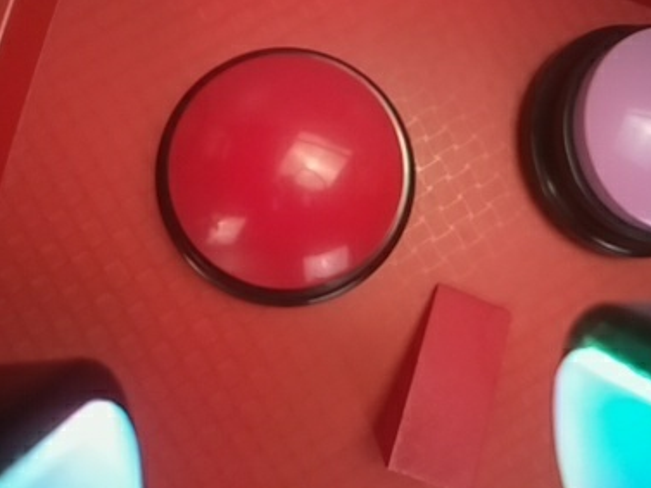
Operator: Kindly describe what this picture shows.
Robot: The picture shows a red textured surface holding a glossy red dome-shaped button with a dark rim, a pale purple button with a black base and a red block, with two bright-tipped gripper fingers visible at the lower corners.
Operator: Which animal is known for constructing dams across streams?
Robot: The beaver is known for constructing dams across streams.
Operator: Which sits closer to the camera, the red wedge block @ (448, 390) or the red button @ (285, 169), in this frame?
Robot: red button
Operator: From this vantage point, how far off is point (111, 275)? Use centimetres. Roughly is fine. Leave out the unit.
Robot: 20
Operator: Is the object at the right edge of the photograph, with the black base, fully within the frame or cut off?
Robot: It is cut off by the right edge of the frame.
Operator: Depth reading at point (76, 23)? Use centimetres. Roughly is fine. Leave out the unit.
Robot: 19
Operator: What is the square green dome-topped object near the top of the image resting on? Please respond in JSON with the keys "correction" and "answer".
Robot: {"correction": "The dome-topped object near the top is round and red, not square and green.", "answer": "It is resting on a red textured surface."}
